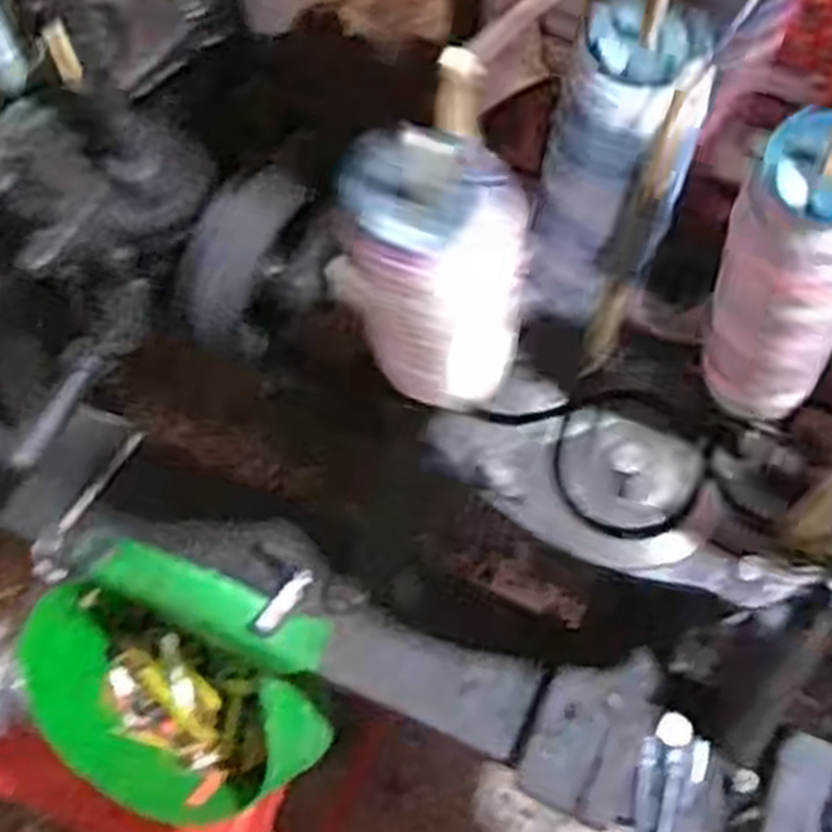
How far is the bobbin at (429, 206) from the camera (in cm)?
44.7
